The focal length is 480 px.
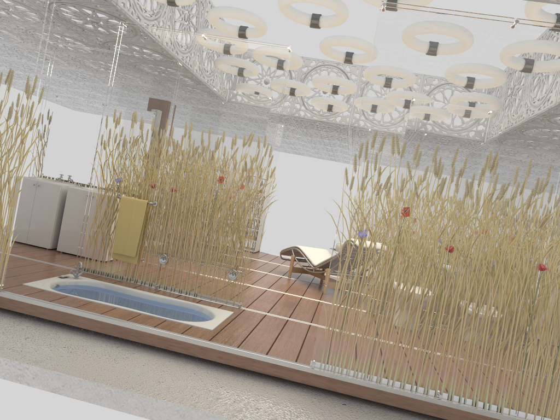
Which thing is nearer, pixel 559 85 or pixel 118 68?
pixel 559 85

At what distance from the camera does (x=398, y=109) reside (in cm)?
333

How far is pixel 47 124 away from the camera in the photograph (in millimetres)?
6452

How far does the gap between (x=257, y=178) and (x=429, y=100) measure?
1.95 meters

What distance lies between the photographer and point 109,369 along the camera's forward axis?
3.14 meters

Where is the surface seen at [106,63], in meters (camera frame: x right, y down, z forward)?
(-2.26, -1.92, 6.33)

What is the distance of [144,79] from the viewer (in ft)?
16.2

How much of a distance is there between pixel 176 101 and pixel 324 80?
3132 millimetres

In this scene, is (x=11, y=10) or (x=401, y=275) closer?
(x=401, y=275)

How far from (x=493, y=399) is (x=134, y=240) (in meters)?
3.43

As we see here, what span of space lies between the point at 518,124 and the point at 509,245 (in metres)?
0.81

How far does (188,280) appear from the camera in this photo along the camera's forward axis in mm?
4844

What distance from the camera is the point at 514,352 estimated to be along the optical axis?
3.20 metres

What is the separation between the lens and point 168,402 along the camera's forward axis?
2.85 m

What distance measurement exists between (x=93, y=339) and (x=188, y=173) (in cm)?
188

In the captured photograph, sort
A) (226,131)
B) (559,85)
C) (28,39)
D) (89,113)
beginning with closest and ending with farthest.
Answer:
1. (559,85)
2. (28,39)
3. (226,131)
4. (89,113)

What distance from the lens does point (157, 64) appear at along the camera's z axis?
491 cm

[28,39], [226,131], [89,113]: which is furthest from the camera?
[89,113]

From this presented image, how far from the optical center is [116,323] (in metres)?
3.65

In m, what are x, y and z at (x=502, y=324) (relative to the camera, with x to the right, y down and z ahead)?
(1.47, 0.76, 3.21)

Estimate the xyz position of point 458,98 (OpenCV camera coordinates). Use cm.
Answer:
(120, -75, 327)

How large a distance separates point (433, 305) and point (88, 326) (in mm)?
2534

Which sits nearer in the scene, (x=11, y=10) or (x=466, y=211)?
(x=466, y=211)
